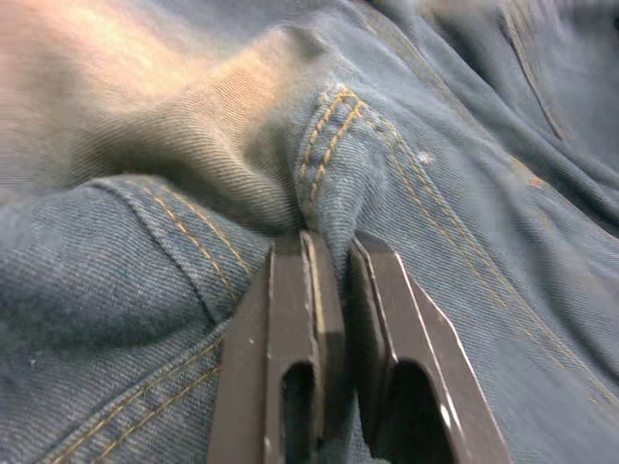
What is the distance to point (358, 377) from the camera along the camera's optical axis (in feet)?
0.218

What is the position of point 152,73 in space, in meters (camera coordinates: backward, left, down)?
(-0.118, 0.049, -0.049)

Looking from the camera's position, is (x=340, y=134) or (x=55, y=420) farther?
(x=340, y=134)

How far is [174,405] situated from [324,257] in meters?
0.042

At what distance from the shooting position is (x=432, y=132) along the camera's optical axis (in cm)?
13.9

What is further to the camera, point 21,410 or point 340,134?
point 340,134

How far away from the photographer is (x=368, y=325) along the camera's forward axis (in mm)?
66

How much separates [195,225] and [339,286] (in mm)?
37

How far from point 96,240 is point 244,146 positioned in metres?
0.047

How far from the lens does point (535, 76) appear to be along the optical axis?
210 millimetres

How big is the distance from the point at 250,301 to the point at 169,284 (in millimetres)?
24

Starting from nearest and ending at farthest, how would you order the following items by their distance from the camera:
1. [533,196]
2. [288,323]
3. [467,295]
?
[288,323]
[467,295]
[533,196]

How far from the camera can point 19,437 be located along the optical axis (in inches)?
2.65

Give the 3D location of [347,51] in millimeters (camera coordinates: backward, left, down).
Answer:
(-156, -16, -74)

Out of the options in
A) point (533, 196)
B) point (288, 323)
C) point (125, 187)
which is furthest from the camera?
point (533, 196)

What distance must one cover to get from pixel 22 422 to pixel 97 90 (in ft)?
0.277

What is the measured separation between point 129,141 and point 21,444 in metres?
0.068

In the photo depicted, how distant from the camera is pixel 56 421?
0.228 feet

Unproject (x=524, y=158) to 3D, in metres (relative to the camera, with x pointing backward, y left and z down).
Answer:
(-0.179, -0.102, -0.035)

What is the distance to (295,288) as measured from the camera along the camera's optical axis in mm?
69

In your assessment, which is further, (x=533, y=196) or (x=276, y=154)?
(x=533, y=196)

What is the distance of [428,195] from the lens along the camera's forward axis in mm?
120

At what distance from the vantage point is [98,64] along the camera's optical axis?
0.365 ft
